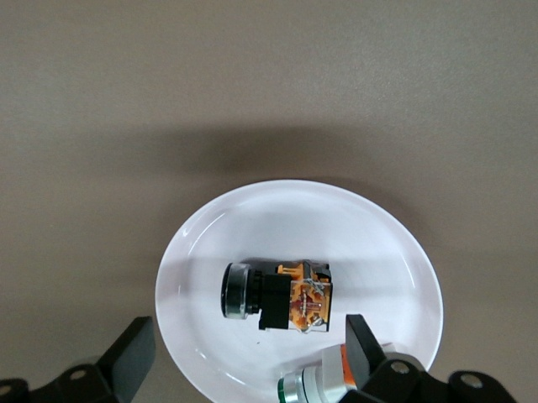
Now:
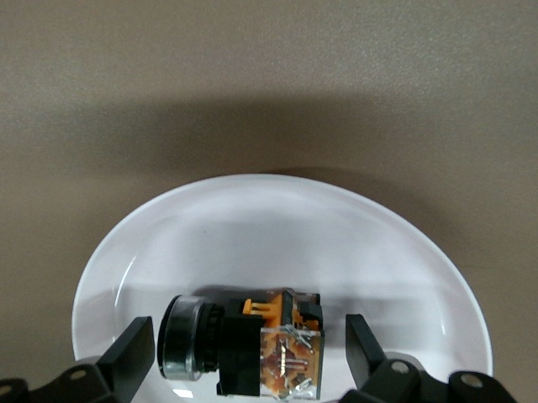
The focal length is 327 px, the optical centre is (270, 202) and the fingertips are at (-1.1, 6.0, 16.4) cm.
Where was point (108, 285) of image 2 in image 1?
[181, 257]
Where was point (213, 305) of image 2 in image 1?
[255, 269]
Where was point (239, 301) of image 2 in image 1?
[274, 266]
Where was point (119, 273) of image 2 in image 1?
[190, 248]
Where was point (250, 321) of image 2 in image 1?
[282, 277]
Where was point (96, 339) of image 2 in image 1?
[171, 294]
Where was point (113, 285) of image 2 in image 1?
[185, 257]
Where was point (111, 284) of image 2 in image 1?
[184, 256]
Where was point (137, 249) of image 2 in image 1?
[202, 233]
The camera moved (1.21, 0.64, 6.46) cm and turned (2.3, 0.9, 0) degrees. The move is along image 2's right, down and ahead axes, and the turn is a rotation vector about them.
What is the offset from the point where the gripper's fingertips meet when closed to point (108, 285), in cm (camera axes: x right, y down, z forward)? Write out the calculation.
In image 1: (181, 257)
Lens distortion: small
Without the rotation = (181, 257) rotated by (-2.3, -0.9, 0) degrees = (175, 271)
Parallax in x = 175 − 108 = 67 px
Pixels from centre = 175 − 270 = -95 px
Depth = (focal length × move right − pixels from centre × move ahead) / parallax = (327 × 1.21 − (-95) × 6.46) / 67 = (395.67 − (-613.7)) / 67 = 1009.37 / 67 = 15.1 cm
Right of the camera = (x − centre x) × depth / focal length = (108 − 270) × 15.1 / 327 = -7.5 cm
Down from the camera = (y − centre y) × depth / focal length = (285 − 202) × 15.1 / 327 = 3.8 cm
Offset = (right, down, depth) − fingertips = (-7.5, 3.8, 15.1) − (-1.1, 6.0, 16.4) = (-6.4, -2.2, -1.3) cm
Between the fingers? no
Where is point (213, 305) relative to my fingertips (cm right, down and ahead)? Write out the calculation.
In image 1: (255, 269)
Lens distortion: small
Without the rotation = (255, 269) rotated by (-2.3, -0.9, 0) degrees = (250, 283)
Parallax in x = 250 − 213 = 37 px
Pixels from centre = 250 − 270 = -20 px
Depth = (focal length × move right − pixels from centre × move ahead) / parallax = (327 × 1.21 − (-20) × 6.46) / 37 = (395.67 − (-129.2)) / 37 = 524.87 / 37 = 14.2 cm
Right of the camera = (x − centre x) × depth / focal length = (213 − 270) × 14.2 / 327 = -2.5 cm
Down from the camera = (y − centre y) × depth / focal length = (305 − 202) × 14.2 / 327 = 4.5 cm
Offset = (right, down, depth) − fingertips = (-2.5, 4.5, 14.2) − (-1.1, 6.0, 16.4) = (-1.4, -1.5, -2.2) cm
Between the fingers? maybe
